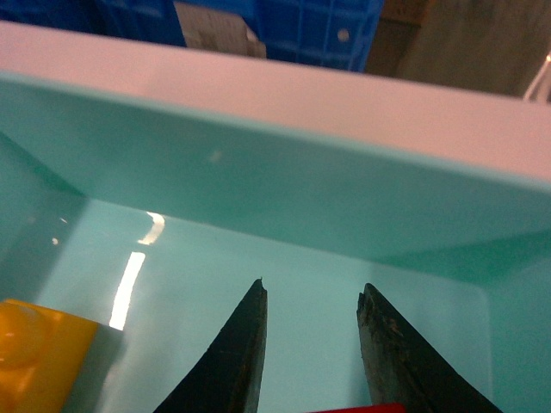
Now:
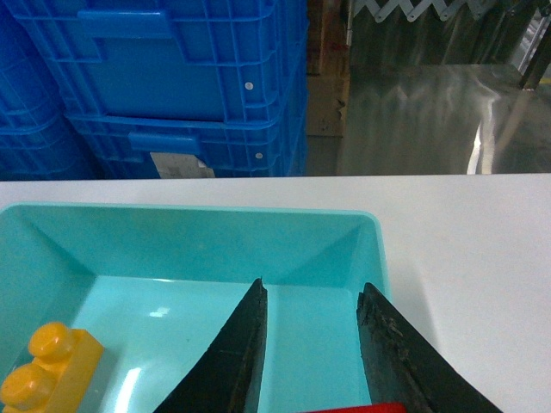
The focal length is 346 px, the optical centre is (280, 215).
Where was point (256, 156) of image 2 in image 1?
[339, 34]
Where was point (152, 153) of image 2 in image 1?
[178, 4]
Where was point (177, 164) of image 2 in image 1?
[214, 29]
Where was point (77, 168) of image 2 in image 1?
[64, 10]
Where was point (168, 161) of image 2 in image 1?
[200, 21]
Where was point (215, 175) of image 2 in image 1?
[268, 55]
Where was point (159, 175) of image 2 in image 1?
[185, 43]
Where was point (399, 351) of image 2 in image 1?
on the gripper
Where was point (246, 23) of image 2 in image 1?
out of view
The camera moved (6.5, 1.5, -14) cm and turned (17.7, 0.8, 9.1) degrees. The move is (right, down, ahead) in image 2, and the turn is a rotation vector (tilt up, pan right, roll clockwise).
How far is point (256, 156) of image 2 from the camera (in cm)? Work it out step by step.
Match in image 1: (339, 34)
Lens distortion: small
With the camera's turn undone = (339, 34) rotated by (-17.7, -0.8, -9.1) degrees = (310, 149)
Shift in x = 310 - 256 = 54 px
Pixels from centre = 310 - 280 = 30 px
Depth = (focal length · move right - pixels from centre · move ahead) / shift = (346 · 6.5 - 30 · (-14)) / 54 = (2249 - (-420)) / 54 = 2669 / 54 = 49.4 cm
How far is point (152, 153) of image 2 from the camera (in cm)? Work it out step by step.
Match in image 1: (178, 4)
Lens distortion: small
With the camera's turn undone = (178, 4) rotated by (-17.7, -0.8, -9.1) degrees = (164, 146)
Shift in x = 164 - 152 = 12 px
Pixels from centre = 164 - 280 = -116 px
Depth = (focal length · move right - pixels from centre · move ahead) / shift = (346 · 6.5 - (-116) · (-14)) / 12 = (2249 - 1624) / 12 = 625 / 12 = 52.1 cm
